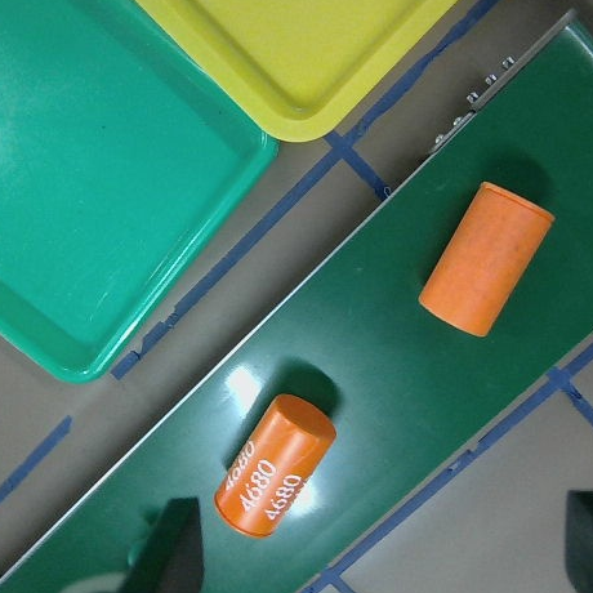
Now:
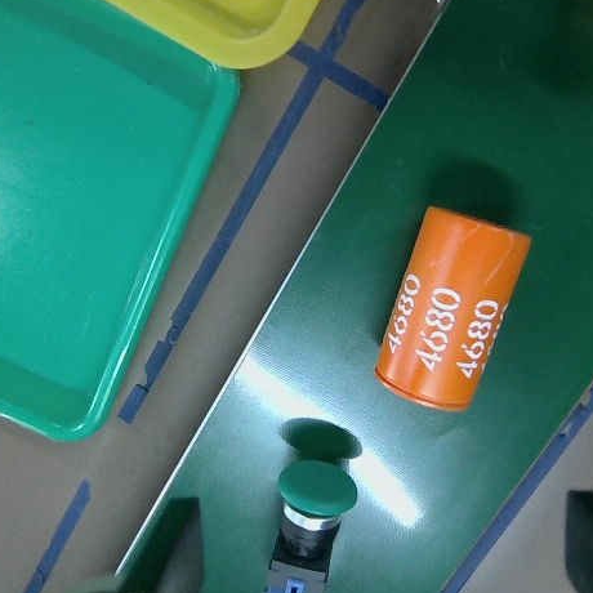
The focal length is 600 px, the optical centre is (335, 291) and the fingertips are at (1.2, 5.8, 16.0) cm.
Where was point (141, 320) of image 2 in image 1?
[154, 304]
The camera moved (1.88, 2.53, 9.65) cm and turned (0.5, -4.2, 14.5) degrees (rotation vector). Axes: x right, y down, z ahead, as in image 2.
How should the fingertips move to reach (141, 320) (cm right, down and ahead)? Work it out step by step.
Match in image 1: (154, 304)
Lens distortion: small
Corrected for the turn = (154, 304) rotated by (-0.5, 4.2, -14.5) degrees = (210, 348)
Shift in x = 210 - 141 = 69 px
Pixels from centre = 210 - 335 = -125 px
Depth = (focal length * move right - pixels from centre * move ahead) / shift = (600 * 1.88 - (-125) * 9.65) / 69 = (1128 - (-1206.25)) / 69 = 2334.25 / 69 = 33.8 cm
Right of the camera = (x - centre x) * depth / focal length = (141 - 335) * 33.8 / 600 = -10.9 cm
Down from the camera = (y - centre y) * depth / focal length = (320 - 291) * 33.8 / 600 = 1.6 cm
From the fingertips = (right, down, depth) - fingertips = (-10.9, 1.6, 33.8) - (1.2, 5.8, 16.0) = (-12.1, -4.2, 17.8) cm
Would closing now pinch that exact spot? no
